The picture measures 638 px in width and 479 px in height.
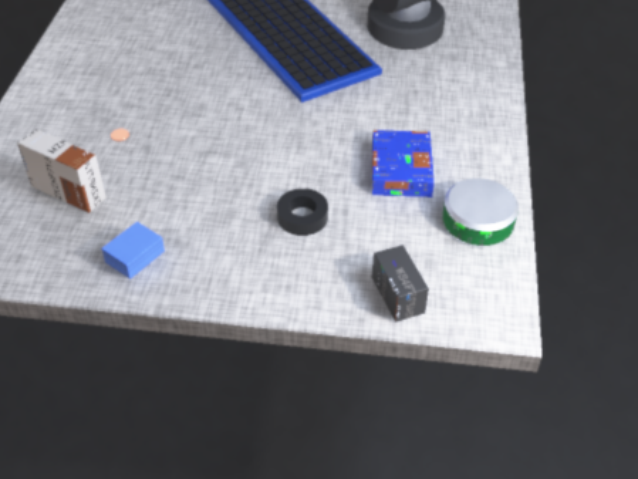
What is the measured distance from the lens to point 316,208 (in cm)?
97.9

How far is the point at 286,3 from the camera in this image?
128.0cm

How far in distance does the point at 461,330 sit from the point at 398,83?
0.428 m

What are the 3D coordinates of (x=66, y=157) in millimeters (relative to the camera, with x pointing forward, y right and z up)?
(961, -285, 93)

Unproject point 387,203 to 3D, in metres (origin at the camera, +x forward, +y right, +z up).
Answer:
(1.011, 0.082, 0.043)

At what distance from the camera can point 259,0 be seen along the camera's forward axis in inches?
50.58

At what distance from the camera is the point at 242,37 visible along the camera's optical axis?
1.240 m

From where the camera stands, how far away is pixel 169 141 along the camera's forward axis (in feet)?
3.563

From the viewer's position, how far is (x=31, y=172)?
1005 mm

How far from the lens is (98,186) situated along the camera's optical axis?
994 millimetres

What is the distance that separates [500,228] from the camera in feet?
3.089

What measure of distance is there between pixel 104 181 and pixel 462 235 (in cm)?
43.5

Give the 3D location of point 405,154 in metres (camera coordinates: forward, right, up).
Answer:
(1.032, 0.106, 0.105)

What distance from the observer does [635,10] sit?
8.543 ft

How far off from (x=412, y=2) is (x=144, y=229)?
1.688 ft

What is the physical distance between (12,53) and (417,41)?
159.2 centimetres
